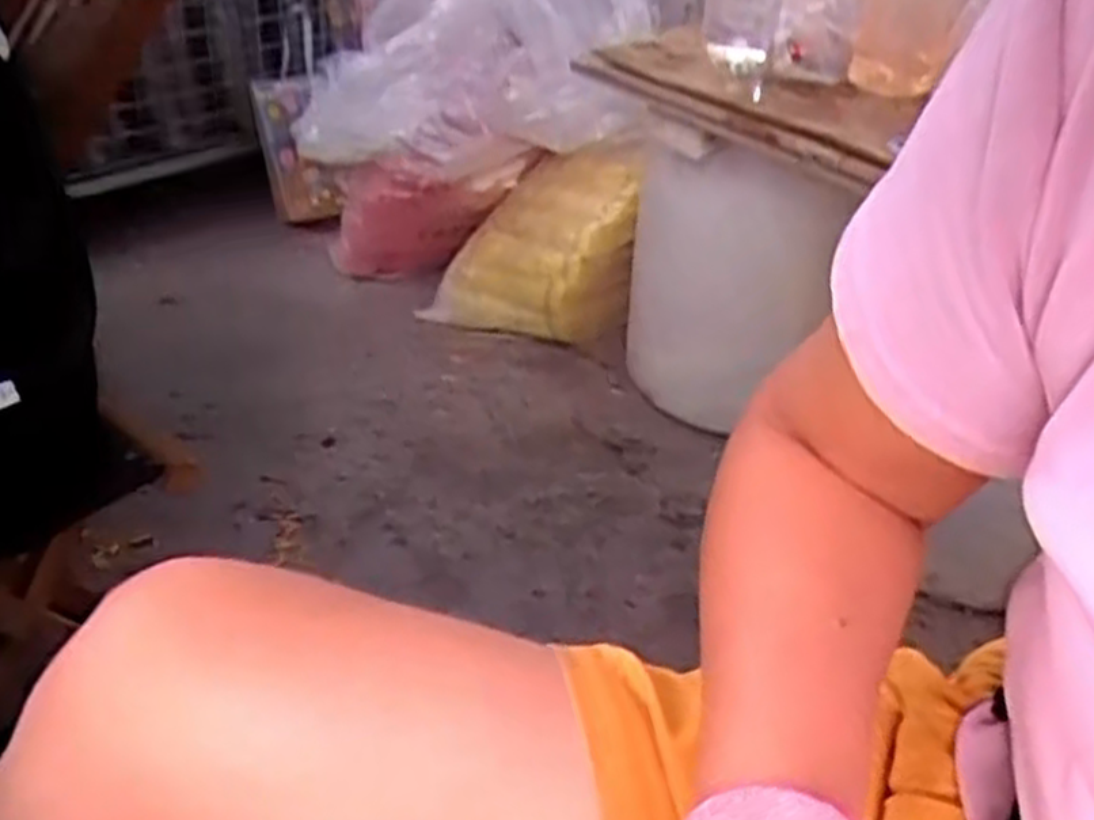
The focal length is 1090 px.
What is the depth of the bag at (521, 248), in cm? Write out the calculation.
Opposite edges: (416, 312), (626, 311)
Physical size ≈ 31.1 cm
Size in the image = √((626 - 416)² + (312 - 311)²) = 210 px
Distance from the camera = focal length · physical size / size in the image = 1090 · 31.1 / 210 = 161.4 cm
